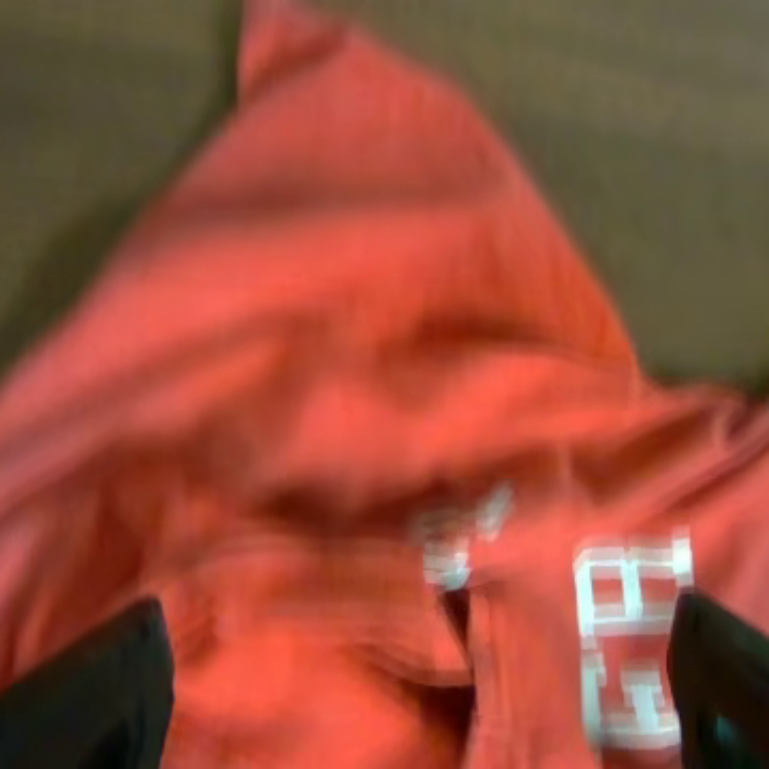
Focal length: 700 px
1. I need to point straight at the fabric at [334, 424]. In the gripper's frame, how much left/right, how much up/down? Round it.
Left by 0.03m; down by 0.05m.
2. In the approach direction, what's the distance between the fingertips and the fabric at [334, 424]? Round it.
About 0.14m.
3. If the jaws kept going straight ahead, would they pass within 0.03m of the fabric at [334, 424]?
No.
